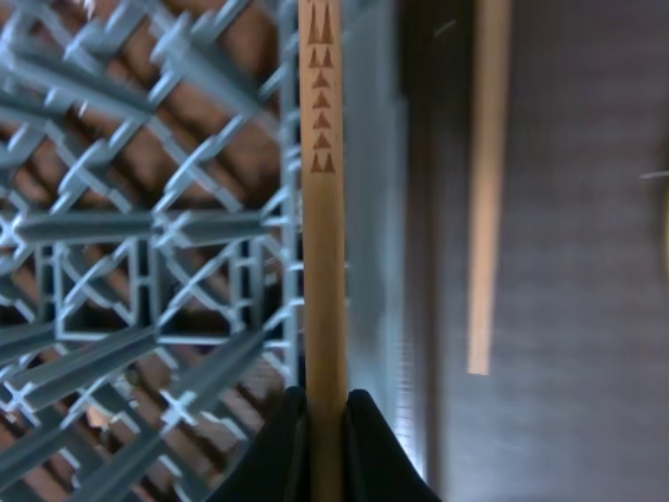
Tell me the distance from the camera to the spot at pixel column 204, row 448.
approx. 0.222m

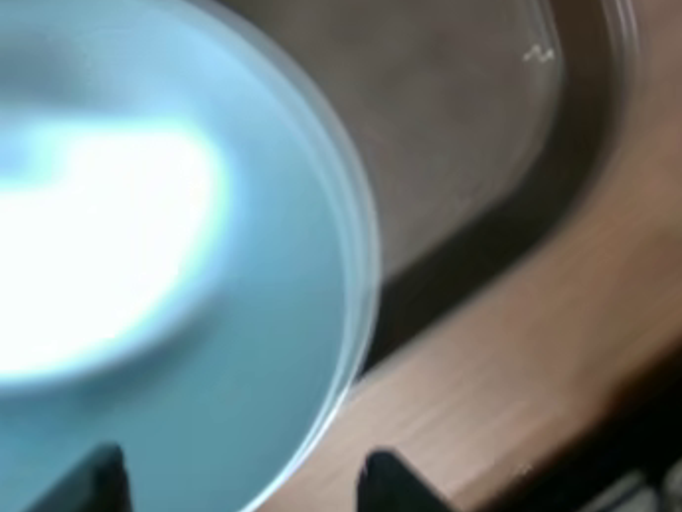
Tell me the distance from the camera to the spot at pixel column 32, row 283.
approx. 0.135m

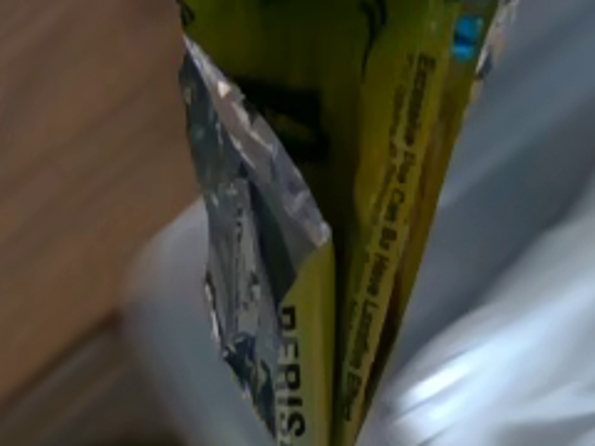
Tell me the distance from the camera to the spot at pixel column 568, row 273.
approx. 0.269m

